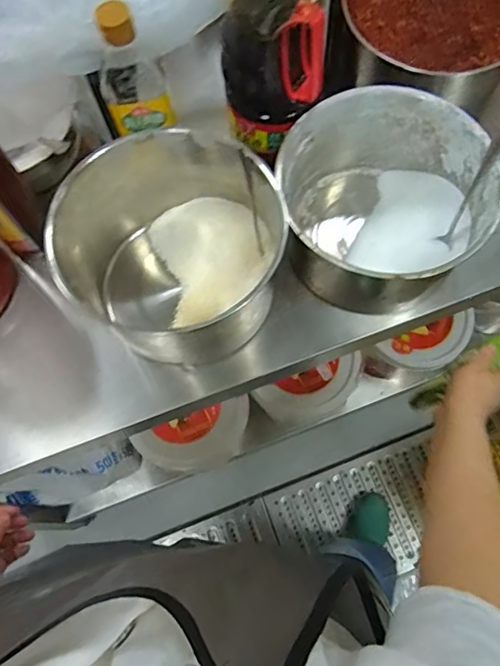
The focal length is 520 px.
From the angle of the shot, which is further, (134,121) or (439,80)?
(439,80)

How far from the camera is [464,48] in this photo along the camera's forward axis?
2.247 feet

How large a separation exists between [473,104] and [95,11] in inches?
18.02

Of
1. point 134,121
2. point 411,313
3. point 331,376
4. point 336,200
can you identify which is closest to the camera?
point 134,121

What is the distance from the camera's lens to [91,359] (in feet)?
2.064

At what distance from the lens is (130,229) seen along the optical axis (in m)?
0.665

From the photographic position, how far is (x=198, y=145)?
58.7 centimetres

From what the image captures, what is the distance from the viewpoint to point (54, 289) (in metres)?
0.669

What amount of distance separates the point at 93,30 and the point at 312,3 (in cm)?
20.4

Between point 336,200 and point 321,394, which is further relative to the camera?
point 321,394

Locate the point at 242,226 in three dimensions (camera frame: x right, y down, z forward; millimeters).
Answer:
(-6, -126, 631)

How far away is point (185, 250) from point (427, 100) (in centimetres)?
32.6

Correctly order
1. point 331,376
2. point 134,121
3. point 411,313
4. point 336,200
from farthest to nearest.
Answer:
point 331,376, point 336,200, point 411,313, point 134,121

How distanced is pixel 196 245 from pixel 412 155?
0.964ft

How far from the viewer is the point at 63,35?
1.699ft

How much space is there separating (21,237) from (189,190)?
206mm

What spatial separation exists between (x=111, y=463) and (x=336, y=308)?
2.057ft

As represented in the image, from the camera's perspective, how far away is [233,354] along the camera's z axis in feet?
2.028

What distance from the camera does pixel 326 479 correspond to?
132.0 centimetres

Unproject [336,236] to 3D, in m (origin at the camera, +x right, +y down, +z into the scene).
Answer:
(0.115, -0.125, 0.679)

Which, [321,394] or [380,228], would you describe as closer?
[380,228]

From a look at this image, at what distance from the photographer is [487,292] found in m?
0.637

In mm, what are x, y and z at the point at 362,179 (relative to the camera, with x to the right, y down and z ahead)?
(152, -202, 691)
